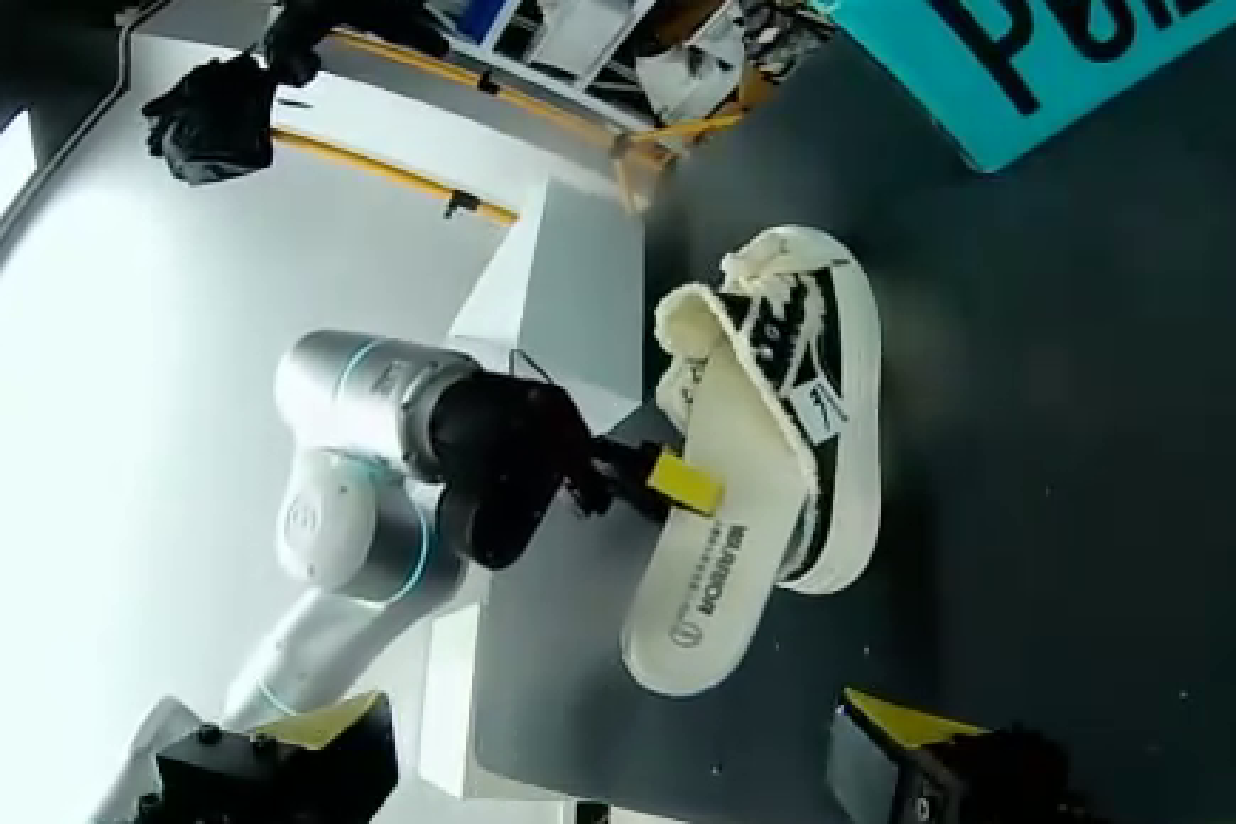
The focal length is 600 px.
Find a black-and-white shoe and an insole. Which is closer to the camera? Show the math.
Black-and-white shoe: at (794, 302), depth ≈ 33.5 cm
Insole: at (700, 606), depth ≈ 29.6 cm
Depths: 29.6 < 33.5
Closer: insole
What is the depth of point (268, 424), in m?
1.50
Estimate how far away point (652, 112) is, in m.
2.33
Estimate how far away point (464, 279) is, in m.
1.92
